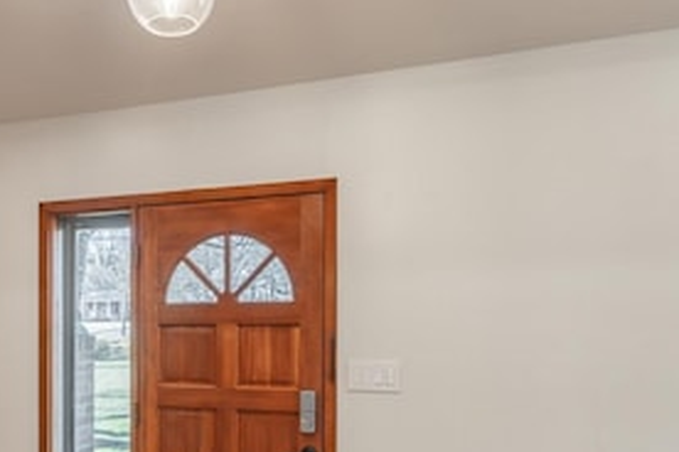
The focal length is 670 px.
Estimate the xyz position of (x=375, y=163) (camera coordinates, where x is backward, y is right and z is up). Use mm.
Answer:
(-2971, 126, 242)

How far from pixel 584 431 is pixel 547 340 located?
0.37 metres

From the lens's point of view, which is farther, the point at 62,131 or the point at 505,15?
the point at 62,131

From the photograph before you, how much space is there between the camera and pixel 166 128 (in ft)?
10.5

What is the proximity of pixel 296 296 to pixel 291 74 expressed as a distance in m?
0.95

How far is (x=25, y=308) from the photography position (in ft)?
10.6

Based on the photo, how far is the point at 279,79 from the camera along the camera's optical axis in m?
3.06

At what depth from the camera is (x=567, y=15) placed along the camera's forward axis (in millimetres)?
2717

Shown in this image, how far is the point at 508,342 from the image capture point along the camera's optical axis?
2.74 m

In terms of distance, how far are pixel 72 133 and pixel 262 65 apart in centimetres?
107

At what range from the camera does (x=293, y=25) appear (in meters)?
2.72

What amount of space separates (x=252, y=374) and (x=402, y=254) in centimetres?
84

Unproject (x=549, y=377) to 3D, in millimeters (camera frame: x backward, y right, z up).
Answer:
(-2684, 794, -602)

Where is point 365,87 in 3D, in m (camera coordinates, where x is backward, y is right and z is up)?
(-3.03, 0.08, 0.56)

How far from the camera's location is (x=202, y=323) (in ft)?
9.93

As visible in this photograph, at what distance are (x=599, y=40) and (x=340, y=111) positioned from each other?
99cm

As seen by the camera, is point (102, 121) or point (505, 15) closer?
point (505, 15)

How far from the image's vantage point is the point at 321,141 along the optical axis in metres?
3.03

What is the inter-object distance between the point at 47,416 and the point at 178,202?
4.15 feet

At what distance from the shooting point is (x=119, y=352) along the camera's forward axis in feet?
10.5
